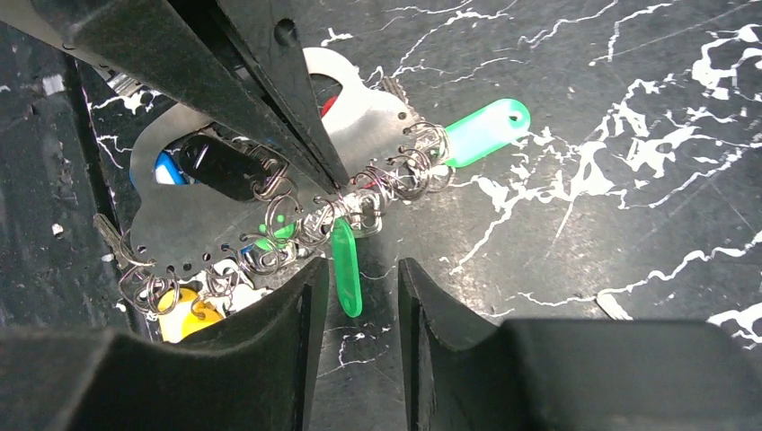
- range to the green tag at (342, 235) from gripper tips: 0.039 metres
- tool tip to the green-tagged key at (496, 126): 0.103 metres
